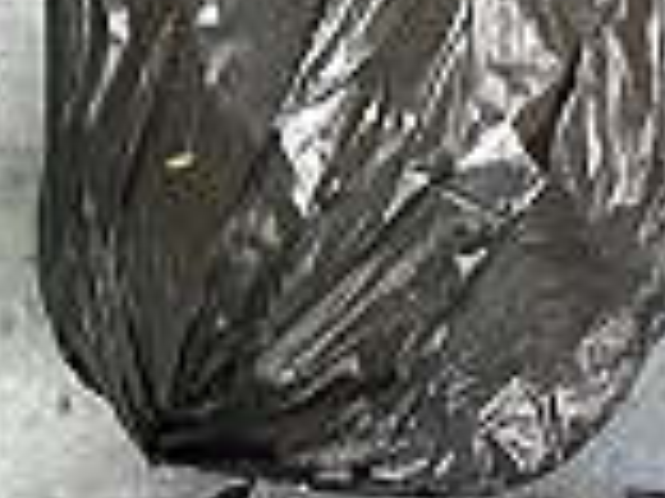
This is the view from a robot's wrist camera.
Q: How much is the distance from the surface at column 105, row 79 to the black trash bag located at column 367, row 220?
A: 3.1 in.
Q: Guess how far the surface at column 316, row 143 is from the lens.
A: 5.3 in.
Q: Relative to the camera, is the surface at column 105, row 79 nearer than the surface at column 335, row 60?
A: No.
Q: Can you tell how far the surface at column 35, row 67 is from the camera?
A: 10.8 in.
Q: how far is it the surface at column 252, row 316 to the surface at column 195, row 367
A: 1.1 in.
